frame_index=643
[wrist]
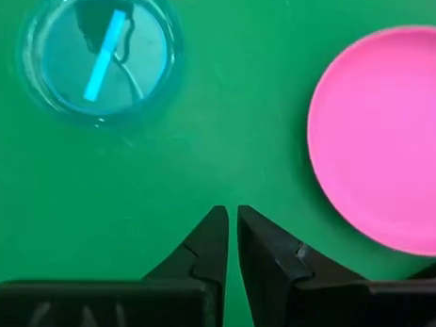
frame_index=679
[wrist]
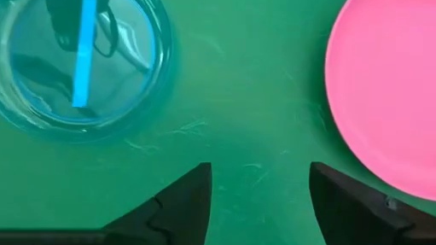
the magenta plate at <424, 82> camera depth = 8.6 inches.
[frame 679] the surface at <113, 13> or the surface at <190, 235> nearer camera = The surface at <190, 235>.
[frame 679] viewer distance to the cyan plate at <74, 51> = 9.4 inches.
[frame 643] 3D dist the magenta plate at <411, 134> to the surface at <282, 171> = 4.8 inches.
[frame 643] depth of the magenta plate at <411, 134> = 11.1 inches.
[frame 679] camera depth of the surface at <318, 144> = 8.8 inches.
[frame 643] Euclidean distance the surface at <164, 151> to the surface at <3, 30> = 8.0 inches.
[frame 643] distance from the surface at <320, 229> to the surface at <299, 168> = 2.2 inches.
